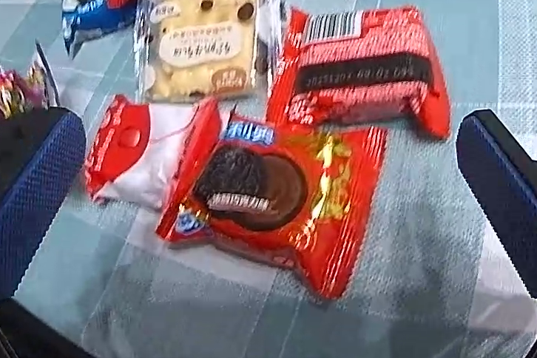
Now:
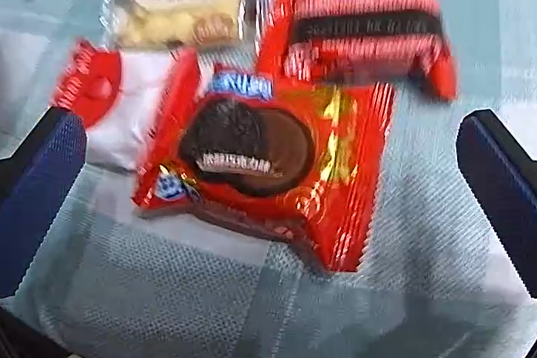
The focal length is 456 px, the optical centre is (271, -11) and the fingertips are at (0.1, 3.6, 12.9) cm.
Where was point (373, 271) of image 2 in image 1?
[366, 296]
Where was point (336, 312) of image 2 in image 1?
[333, 331]
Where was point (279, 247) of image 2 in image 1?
[283, 274]
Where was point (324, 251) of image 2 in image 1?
[315, 279]
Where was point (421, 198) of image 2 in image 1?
[413, 229]
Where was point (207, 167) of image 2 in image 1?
[215, 206]
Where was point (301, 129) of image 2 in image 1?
[296, 171]
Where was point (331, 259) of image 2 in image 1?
[322, 287]
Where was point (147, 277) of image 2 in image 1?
[172, 300]
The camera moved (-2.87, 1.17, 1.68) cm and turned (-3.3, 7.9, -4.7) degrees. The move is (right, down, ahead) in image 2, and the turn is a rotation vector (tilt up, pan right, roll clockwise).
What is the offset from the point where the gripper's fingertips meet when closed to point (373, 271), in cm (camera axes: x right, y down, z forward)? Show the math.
In image 1: (366, 296)
Lens distortion: large, but it mostly cancels out here
Corrected for the turn = (366, 296) rotated by (3.3, -7.9, 4.7) degrees = (277, 259)
Disparity in x = 277 - 373 = -96 px
Pixels from centre = 277 - 271 = 6 px
Depth = (focal length * move right - pixels from centre * move ahead) / disparity = (456 * (-2.87) - 6 * 1.68) / (-96) = (-1308.72 - 10.08) / (-96) = -1318.8 / (-96) = 13.7 cm
Right of the camera ≈ 3.7 cm
Down from the camera ≈ 10.0 cm
Offset = (right, down, depth) - fingertips = (3.7, 10.0, 13.7) - (0.1, 3.6, 12.9) = (3.6, 6.4, 0.8) cm
Would the fingertips close on that exact spot? no
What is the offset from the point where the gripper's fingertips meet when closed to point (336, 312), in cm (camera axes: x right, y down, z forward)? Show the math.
In image 1: (333, 331)
Lens distortion: large, but it mostly cancels out here
Corrected for the turn = (333, 331) rotated by (3.3, -7.9, 4.7) degrees = (243, 291)
Disparity in x = 243 - 336 = -93 px
Pixels from centre = 243 - 271 = -28 px
Depth = (focal length * move right - pixels from centre * move ahead) / disparity = (456 * (-2.87) - (-28) * 1.68) / (-93) = (-1308.72 - (-47.04)) / (-93) = -1261.68 / (-93) = 13.6 cm
Right of the camera ≈ 2.4 cm
Down from the camera ≈ 11.9 cm
Offset = (right, down, depth) - fingertips = (2.4, 11.9, 13.6) - (0.1, 3.6, 12.9) = (2.3, 8.3, 0.7) cm
Would the fingertips close on that exact spot? no
